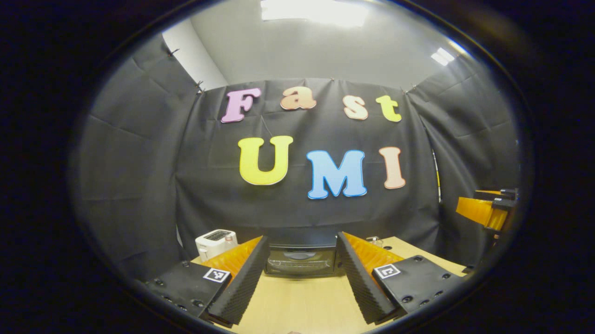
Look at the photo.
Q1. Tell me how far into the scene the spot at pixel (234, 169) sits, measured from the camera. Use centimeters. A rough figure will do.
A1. Depth: 90 centimeters.

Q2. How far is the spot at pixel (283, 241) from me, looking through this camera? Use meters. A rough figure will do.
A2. It's 0.81 meters away.

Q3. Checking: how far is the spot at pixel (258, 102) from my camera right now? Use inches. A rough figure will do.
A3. Around 41 inches.

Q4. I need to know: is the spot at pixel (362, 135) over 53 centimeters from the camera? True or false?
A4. true

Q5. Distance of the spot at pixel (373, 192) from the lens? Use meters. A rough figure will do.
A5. Approximately 0.84 meters.

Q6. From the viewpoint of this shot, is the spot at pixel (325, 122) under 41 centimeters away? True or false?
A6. false

